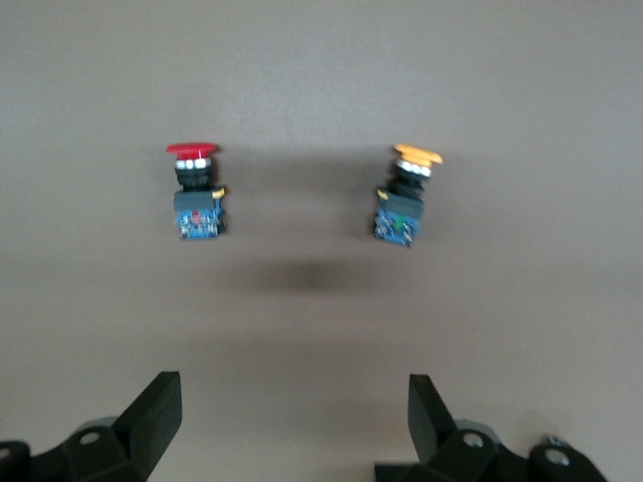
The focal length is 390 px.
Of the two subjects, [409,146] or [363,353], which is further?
[363,353]

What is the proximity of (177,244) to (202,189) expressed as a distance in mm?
67

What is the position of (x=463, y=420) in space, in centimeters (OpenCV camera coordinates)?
(14.6, 18.6, 40.3)

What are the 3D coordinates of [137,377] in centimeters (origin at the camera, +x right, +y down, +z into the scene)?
(-19.1, 13.7, 39.4)

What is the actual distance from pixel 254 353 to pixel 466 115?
0.970 ft

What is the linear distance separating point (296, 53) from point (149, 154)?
15.2 cm

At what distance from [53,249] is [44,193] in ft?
0.172

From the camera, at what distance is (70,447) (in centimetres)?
10.2

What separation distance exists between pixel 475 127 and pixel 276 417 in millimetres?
344

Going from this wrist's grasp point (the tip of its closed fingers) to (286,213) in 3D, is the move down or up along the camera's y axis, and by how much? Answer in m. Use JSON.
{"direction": "up", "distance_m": 0.086}

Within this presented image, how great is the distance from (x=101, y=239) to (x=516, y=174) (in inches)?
14.91

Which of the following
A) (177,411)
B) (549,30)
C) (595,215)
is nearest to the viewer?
(177,411)

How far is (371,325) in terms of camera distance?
0.380 meters

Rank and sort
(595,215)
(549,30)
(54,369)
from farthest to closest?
(54,369), (595,215), (549,30)

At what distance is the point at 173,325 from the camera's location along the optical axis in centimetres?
37.9

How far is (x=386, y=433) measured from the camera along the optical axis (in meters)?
0.414

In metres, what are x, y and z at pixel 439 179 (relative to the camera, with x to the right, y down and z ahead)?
(0.102, -0.056, 0.342)

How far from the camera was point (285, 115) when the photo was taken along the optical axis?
0.327 m

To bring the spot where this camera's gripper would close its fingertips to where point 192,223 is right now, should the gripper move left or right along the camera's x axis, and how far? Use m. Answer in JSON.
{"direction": "left", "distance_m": 0.099}

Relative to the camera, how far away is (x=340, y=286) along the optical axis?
0.369 m

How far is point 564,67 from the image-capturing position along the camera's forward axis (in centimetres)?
31.8

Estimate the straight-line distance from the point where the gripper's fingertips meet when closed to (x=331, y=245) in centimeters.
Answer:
20.3

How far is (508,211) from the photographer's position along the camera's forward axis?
0.350 meters

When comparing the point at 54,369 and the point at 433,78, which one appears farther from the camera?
the point at 54,369

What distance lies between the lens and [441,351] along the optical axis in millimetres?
388

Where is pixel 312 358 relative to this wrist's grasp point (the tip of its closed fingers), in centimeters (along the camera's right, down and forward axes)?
(0.0, 5.7, 22.5)

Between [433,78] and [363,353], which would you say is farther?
[363,353]
